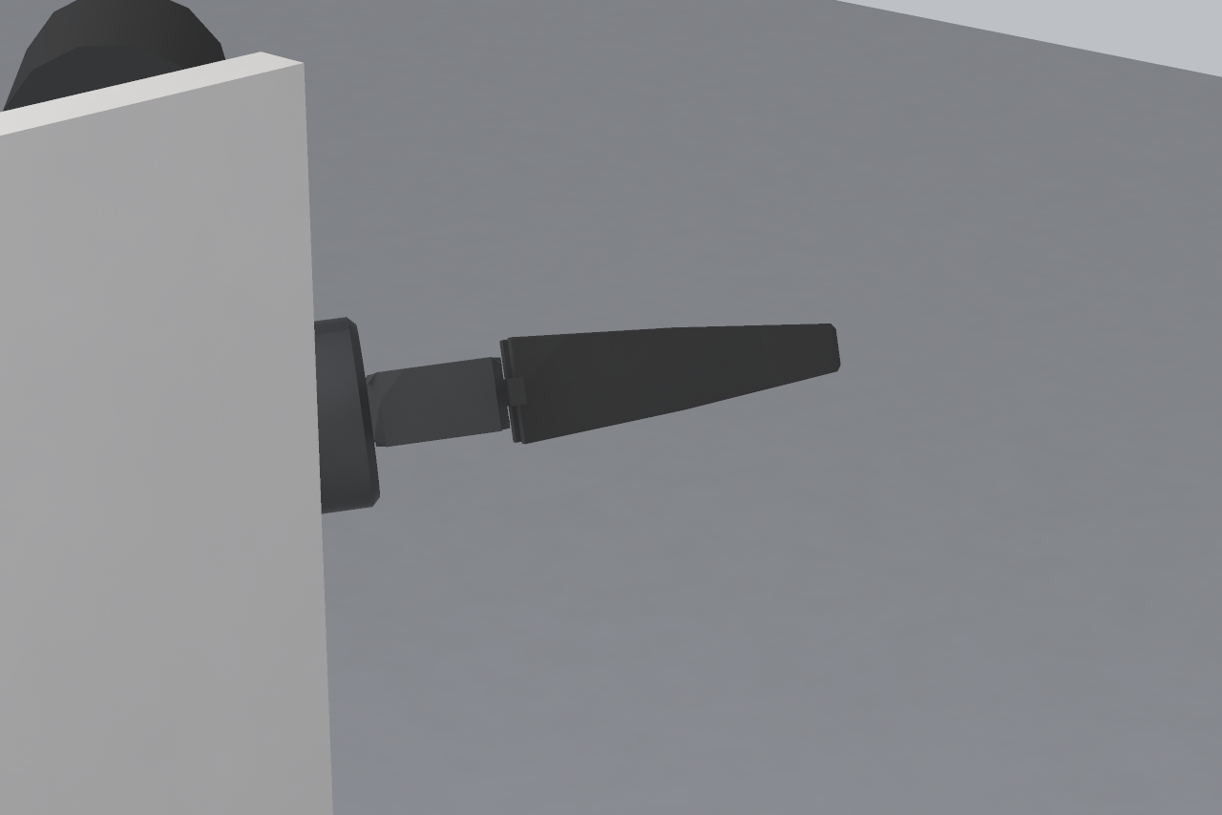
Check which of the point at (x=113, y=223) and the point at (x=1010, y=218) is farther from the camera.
The point at (x=1010, y=218)
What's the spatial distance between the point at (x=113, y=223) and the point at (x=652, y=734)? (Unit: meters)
About 2.06 metres
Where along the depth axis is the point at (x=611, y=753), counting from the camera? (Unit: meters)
About 2.71 metres
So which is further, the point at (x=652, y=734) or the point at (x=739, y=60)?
The point at (x=739, y=60)
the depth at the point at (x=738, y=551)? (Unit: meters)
About 3.18 metres
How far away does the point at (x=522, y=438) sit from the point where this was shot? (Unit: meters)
About 0.89 metres
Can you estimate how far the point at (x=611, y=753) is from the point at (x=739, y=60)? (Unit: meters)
About 2.97 metres
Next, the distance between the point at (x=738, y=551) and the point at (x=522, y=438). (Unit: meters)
About 2.30 metres
